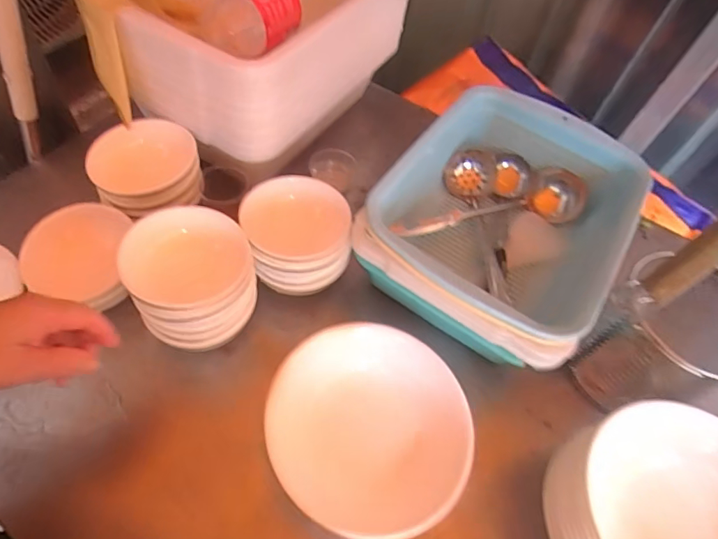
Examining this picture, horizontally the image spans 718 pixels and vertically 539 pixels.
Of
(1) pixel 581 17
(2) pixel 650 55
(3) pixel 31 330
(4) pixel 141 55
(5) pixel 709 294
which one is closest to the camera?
(3) pixel 31 330

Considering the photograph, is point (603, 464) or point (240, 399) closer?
point (603, 464)

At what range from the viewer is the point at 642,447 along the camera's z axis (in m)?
0.44

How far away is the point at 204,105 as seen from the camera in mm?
533

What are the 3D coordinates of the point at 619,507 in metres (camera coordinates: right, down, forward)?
(0.212, 0.194, 0.424)

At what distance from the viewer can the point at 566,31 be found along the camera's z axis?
4.217 ft

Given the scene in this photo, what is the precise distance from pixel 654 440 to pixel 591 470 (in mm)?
63

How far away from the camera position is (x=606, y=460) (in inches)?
17.11

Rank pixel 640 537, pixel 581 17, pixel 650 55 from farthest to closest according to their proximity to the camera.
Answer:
pixel 581 17
pixel 650 55
pixel 640 537

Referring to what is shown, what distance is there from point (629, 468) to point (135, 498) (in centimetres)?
45.3

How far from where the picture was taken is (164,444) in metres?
0.50

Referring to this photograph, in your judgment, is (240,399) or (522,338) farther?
(240,399)

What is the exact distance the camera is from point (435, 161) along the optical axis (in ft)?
2.07

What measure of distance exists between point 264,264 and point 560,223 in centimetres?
39.8

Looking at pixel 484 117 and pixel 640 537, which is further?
pixel 484 117

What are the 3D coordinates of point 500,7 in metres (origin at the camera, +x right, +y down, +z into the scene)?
(0.387, -0.724, 1.306)

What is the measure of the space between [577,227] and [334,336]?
36.1 centimetres

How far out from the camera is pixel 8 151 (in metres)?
0.65

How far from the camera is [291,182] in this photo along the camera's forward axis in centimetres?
56.7

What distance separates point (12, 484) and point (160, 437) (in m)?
0.14

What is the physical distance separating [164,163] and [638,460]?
56.0 centimetres

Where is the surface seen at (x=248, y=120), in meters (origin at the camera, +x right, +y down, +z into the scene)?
(-0.126, -0.170, 0.525)

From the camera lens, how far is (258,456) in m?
0.50
